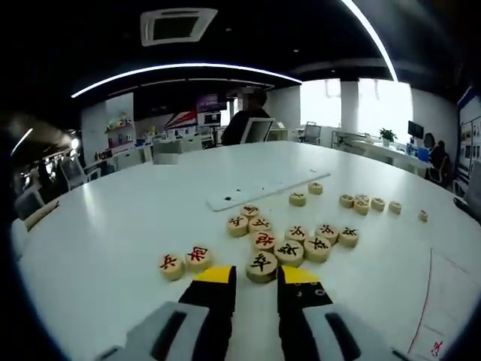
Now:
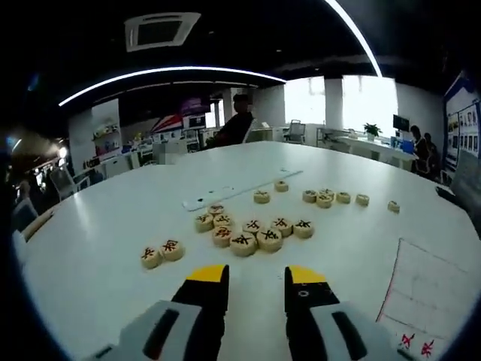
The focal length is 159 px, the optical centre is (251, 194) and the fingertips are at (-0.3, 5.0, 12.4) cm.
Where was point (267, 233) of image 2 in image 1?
[315, 242]
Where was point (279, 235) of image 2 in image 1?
[329, 245]
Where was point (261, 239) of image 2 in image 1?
[309, 249]
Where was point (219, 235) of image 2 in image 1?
[260, 243]
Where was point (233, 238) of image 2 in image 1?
[278, 247]
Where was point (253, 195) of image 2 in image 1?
[289, 197]
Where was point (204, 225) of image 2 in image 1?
[238, 229]
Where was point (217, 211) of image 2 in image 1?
[252, 213]
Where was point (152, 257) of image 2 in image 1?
[175, 268]
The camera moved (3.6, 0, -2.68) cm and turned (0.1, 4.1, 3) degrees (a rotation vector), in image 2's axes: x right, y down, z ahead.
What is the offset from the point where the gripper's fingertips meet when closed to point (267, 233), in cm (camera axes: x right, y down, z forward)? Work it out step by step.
In image 1: (315, 242)
Lens distortion: too large to triangulate
Estimated depth ≈ 16.9 cm
Right of the camera = (x − centre x) × depth / focal length = (267 − 251) × 16.9 / 159 = 1.7 cm
Down from the camera = (y − centre y) × depth / focal length = (233 − 194) × 16.9 / 159 = 4.1 cm
From the fingertips = (right, down, depth) − fingertips = (1.7, 4.1, 16.9) − (-0.3, 5.0, 12.4) = (2.0, -0.9, 4.5) cm
Between the fingers? no
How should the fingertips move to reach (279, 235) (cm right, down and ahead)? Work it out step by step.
In image 1: (329, 245)
Lens distortion: too large to triangulate
Estimated depth ≈ 16.4 cm
Right of the camera ≈ 3.0 cm
Down from the camera ≈ 4.4 cm
From the fingertips = (right, down, depth) − fingertips = (3.0, 4.4, 16.4) − (-0.3, 5.0, 12.4) = (3.3, -0.6, 4.0) cm
Between the fingers? no
